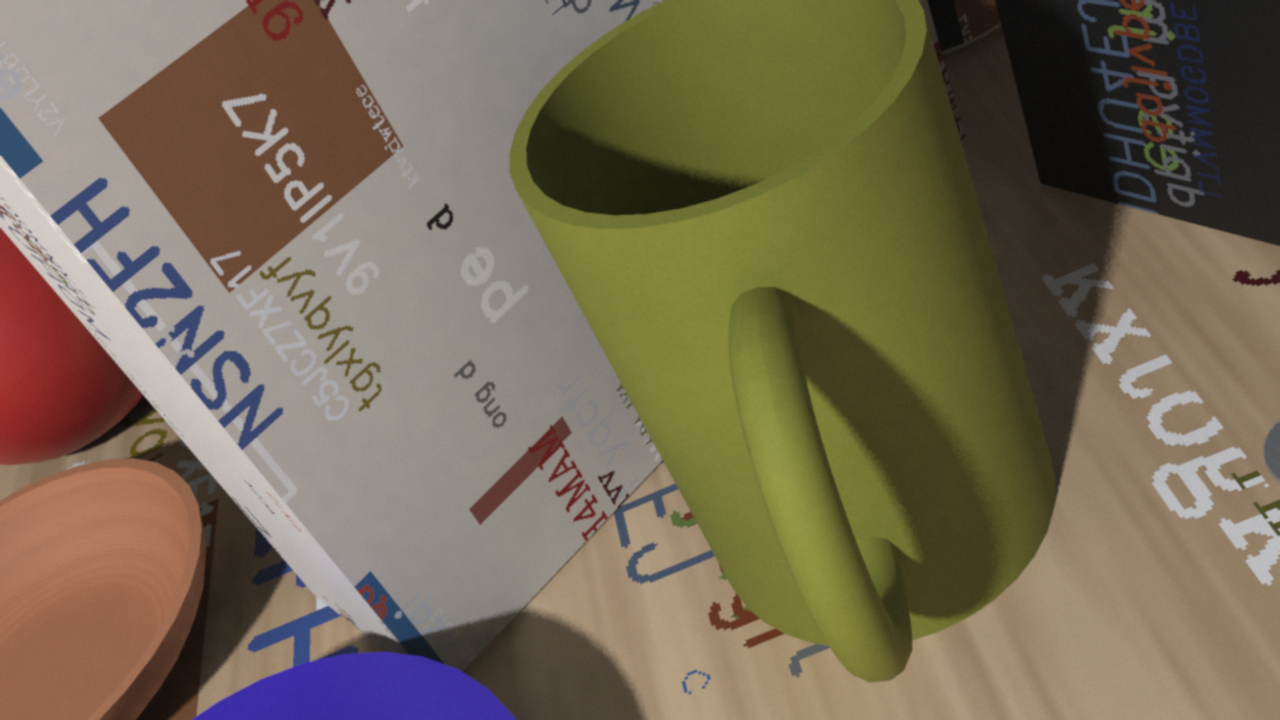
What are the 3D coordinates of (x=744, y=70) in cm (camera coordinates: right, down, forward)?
(1.9, -5.2, 25.1)

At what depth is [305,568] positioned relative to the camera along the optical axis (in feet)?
0.982

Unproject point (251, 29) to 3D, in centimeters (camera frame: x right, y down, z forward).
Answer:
(-6.2, -5.3, 22.1)

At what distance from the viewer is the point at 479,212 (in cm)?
26.1

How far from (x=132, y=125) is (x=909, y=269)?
12.0cm

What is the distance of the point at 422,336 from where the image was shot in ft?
0.852

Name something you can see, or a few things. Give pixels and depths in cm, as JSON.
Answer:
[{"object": "mug", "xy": [820, 268], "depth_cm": 20.0}]

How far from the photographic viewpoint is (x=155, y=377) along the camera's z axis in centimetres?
25.2

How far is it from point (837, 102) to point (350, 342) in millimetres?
98

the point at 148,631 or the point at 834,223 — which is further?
the point at 148,631

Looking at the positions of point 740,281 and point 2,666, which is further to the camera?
point 2,666

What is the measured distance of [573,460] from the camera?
0.965ft

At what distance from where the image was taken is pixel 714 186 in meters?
0.265

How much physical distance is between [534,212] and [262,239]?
52 mm

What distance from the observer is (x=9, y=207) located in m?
0.231

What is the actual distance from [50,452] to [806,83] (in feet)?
0.823

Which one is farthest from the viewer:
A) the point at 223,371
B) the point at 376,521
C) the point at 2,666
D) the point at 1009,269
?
the point at 2,666

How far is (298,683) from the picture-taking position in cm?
27.1
